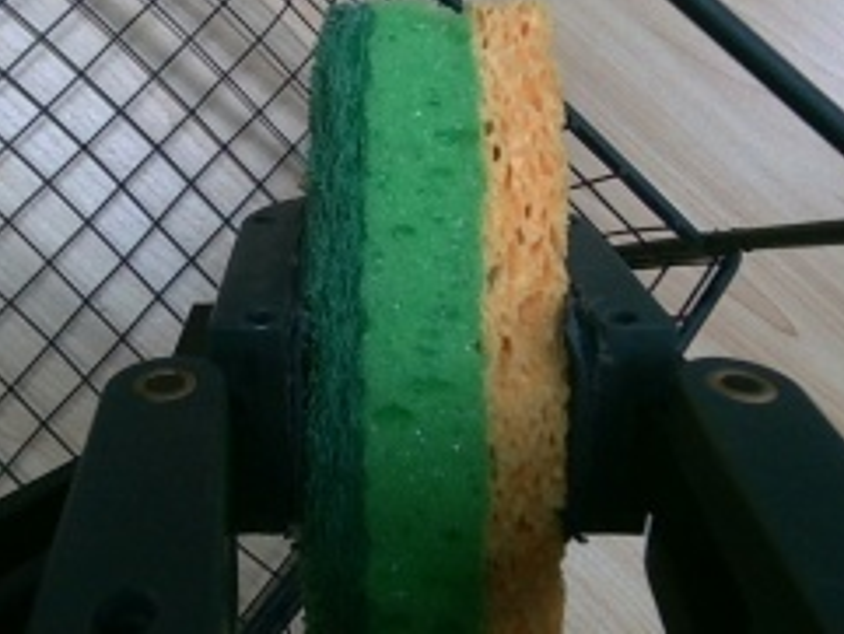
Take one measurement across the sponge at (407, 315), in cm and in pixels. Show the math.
True span: about 2.5 cm
Opposite edges: (302, 313), (561, 320)
Span in pixels = sqrt((561 - 302)^2 + (320 - 313)^2) = 259 px
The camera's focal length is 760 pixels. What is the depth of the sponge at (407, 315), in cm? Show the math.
Distance from the camera = focal length * true span / span in pixels = 760 * 2.5 / 259 = 7.3 cm
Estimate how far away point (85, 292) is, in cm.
18.3
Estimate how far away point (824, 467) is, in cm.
5.9
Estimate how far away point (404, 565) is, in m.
0.068
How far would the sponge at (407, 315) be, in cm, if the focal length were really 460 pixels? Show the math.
Distance from the camera = focal length * true span / span in pixels = 460 * 2.5 / 259 = 4.4 cm
